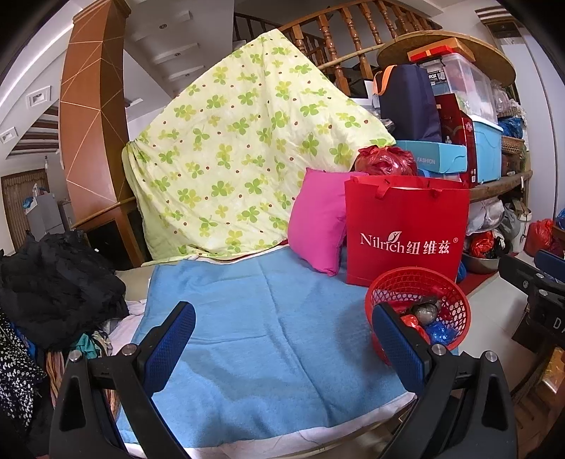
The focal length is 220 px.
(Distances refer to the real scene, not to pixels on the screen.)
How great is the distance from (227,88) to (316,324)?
1342 mm

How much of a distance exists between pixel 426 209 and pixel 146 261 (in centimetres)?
137.0

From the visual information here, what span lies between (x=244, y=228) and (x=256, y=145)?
0.50 metres

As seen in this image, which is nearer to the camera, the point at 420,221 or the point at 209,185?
the point at 420,221

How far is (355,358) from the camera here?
42.2cm

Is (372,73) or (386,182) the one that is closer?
(386,182)

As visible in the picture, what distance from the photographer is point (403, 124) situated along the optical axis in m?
0.70

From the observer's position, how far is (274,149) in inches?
42.43

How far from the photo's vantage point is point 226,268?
94.8 cm

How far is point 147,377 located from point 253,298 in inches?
25.93

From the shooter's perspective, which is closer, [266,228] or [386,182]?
[386,182]

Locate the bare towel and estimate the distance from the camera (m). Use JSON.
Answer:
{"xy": [247, 318], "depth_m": 0.612}

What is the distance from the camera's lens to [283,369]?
422mm

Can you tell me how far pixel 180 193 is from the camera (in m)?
1.13

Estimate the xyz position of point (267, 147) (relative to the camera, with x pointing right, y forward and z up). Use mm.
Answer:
(-79, 1168, 549)

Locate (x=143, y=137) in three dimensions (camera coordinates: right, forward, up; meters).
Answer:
(-0.848, 1.021, 0.646)

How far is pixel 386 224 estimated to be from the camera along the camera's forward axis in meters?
0.50

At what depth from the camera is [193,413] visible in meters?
0.32
